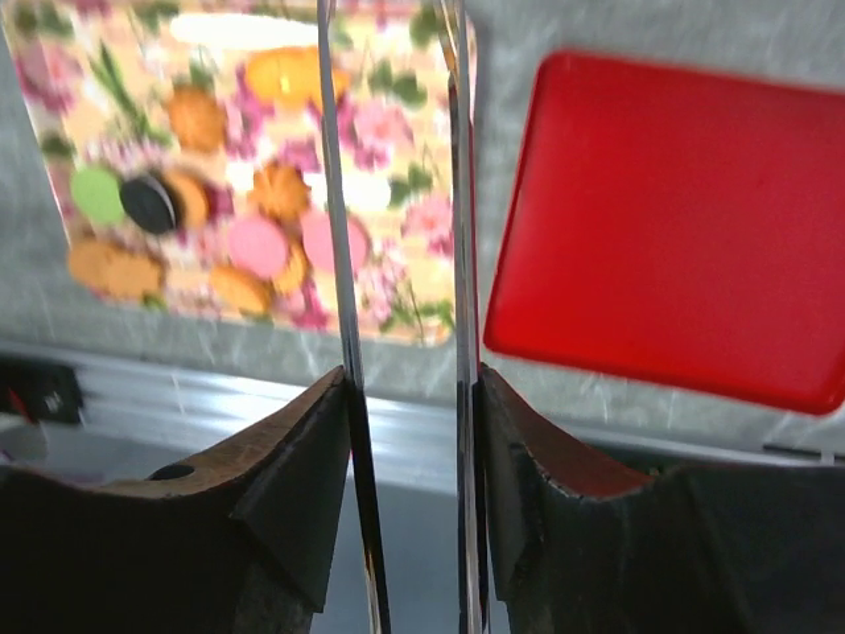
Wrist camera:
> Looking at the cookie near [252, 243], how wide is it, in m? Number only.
0.045
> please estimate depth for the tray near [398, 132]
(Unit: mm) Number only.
320
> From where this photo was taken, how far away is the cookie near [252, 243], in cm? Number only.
35.1
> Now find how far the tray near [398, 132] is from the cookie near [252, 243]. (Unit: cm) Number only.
12.3
